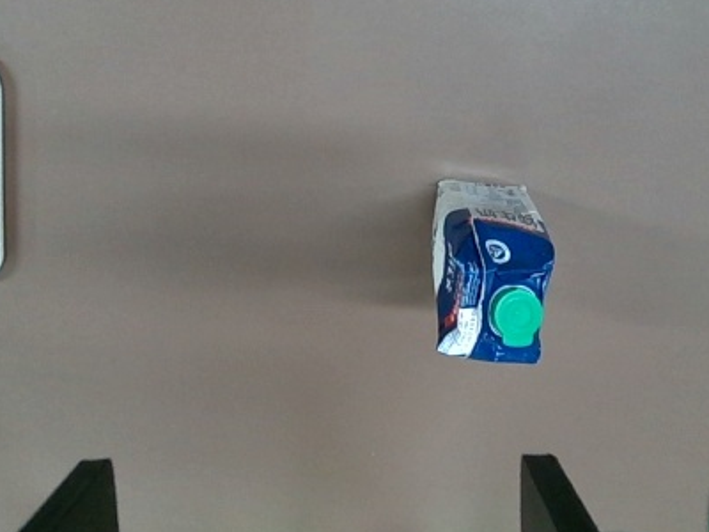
In this picture, how far from the camera is the milk at 493,293, in inches? Leave out the unit.
Answer: 16.4
Distance of the surface at 623,32 from the lens, in inches? Leave out the unit.
Answer: 21.4
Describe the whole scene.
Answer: A blue and white carton with a green screw cap sits right of centre on a plain greyish-beige surface, with soft shadows around it. Two dark gripper fingers poke in from the bottom edge. Part of another light-coloured object is just visible at the left edge.
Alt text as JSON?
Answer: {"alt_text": "A blue and white carton with a green cap on a plain surface, with two dark gripper fingers at the bottom edge"}
Give the depth of the surface at 156,277 relative to the camera. [inches] Leave out the unit.
Answer: 25.7
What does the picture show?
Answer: A blue and white carton with a round green cap stands on a plain greyish-beige surface.
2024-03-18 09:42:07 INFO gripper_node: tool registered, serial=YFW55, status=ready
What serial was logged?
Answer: YFW55
What's the spatial distance between the surface at 46,41 and the milk at 493,293, in inches? Leave out the unit.
Answer: 17.7
